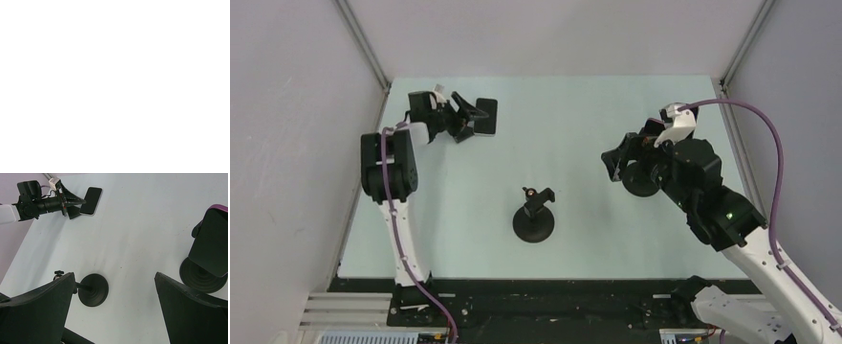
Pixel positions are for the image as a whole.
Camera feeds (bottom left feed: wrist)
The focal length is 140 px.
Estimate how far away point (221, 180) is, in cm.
45.0
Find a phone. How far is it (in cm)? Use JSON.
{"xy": [90, 201], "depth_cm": 63.2}
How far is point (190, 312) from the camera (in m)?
0.08
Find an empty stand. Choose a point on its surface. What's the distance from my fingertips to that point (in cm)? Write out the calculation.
Where the fingertips would meet: at (114, 275), depth ≈ 14.9 cm
Empty stand: at (93, 294), depth ≈ 46.1 cm
Forward = object depth - fingertip depth = 46.1 - 14.9 = 31.2 cm
Right of the fingertips ≈ -7.2 cm
Down from the fingertips ≈ 10.0 cm
Straight-line distance = sqrt(forward^2 + right^2 + down^2) = sqrt(31.2^2 + (-7.2)^2 + 10.0^2) = 33.5 cm
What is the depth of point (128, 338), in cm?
39.2
